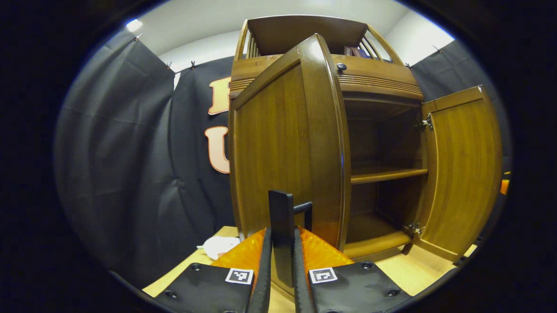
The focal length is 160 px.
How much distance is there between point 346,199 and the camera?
0.408ft

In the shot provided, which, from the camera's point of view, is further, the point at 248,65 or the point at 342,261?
the point at 248,65

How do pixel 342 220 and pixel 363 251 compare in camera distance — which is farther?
pixel 363 251

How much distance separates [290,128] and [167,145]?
3.137ft

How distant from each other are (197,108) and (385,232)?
1.278 metres

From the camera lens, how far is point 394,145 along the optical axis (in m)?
0.492

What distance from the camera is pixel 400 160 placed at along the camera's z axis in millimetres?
450

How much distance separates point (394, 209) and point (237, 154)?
64.8 cm

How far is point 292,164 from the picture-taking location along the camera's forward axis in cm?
19.2

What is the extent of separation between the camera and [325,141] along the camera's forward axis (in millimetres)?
143

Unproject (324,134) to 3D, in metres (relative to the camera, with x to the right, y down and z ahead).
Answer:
(0.045, -0.025, 0.144)

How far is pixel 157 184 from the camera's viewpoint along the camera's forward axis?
2.254 ft

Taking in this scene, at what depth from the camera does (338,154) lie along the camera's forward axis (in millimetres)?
131

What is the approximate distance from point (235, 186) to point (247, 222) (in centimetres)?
9.9

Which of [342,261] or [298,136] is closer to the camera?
[342,261]

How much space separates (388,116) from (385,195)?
1.308 ft

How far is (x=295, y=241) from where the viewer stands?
0.343 feet

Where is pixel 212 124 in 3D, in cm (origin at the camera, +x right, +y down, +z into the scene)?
(-41.2, -22.9, 87.3)

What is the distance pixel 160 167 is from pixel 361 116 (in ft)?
3.644

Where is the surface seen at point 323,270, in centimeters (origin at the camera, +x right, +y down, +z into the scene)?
(2.5, 7.1, 5.9)

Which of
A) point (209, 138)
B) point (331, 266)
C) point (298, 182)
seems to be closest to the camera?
point (331, 266)

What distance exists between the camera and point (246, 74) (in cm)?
33.9

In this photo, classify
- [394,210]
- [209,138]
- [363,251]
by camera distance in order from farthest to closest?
1. [209,138]
2. [394,210]
3. [363,251]
